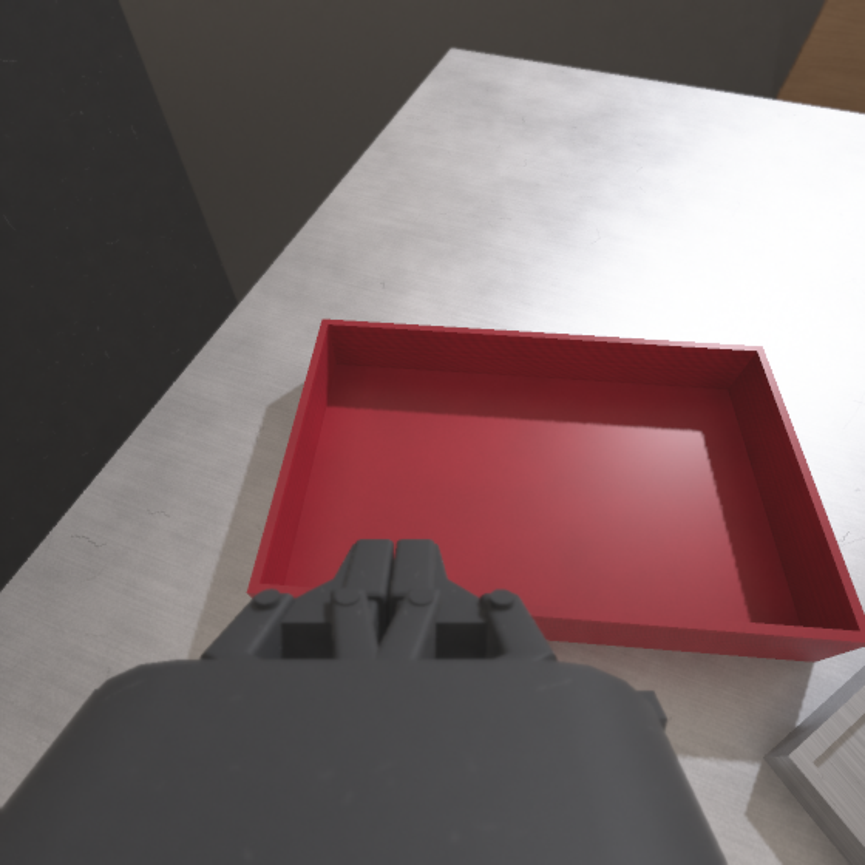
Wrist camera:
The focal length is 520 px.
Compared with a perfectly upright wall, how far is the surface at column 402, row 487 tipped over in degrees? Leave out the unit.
90

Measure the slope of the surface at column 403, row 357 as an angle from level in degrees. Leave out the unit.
90

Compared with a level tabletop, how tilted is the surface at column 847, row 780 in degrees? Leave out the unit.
0

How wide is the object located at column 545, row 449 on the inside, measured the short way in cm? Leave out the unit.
10.7

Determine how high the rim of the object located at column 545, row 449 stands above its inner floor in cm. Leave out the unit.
2.5

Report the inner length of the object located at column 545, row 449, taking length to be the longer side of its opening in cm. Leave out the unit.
17.3

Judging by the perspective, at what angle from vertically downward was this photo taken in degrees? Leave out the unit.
34

